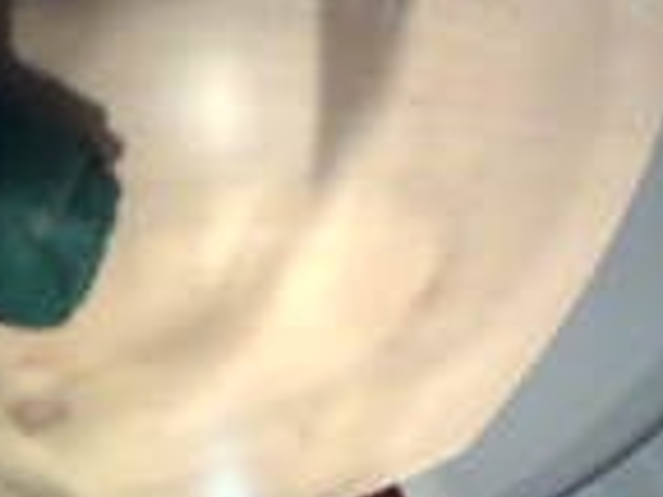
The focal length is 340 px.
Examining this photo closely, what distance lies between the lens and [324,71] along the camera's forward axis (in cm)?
5.6

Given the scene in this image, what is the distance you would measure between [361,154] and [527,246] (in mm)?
83

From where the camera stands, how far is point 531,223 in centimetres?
10.9

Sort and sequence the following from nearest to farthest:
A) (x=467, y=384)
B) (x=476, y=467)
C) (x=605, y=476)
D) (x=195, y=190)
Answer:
(x=195, y=190)
(x=467, y=384)
(x=605, y=476)
(x=476, y=467)

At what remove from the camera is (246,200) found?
6.5 cm

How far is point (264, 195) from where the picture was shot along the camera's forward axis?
66mm

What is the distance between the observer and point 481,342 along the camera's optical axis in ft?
0.485

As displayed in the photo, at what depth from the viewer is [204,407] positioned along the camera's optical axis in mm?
100

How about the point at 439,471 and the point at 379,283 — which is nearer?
the point at 379,283

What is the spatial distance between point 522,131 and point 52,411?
0.156m

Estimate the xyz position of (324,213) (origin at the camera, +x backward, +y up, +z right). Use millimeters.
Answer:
(-74, 7, -2)

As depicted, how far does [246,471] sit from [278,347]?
0.297 feet

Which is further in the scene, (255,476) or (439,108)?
(255,476)

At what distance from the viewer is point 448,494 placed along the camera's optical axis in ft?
3.659

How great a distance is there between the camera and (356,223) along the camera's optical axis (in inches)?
3.12

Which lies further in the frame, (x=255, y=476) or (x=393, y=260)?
(x=255, y=476)

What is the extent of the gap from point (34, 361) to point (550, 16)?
0.503 ft

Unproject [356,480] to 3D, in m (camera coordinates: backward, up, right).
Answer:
(-0.211, -0.159, 0.017)

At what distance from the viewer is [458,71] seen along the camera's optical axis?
65mm

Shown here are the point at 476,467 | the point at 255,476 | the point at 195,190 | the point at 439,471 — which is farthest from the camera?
the point at 439,471

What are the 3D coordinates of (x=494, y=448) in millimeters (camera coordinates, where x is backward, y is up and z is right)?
(-887, -602, 480)

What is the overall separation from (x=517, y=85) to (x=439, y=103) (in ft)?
0.081

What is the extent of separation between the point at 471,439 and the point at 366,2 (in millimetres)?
335
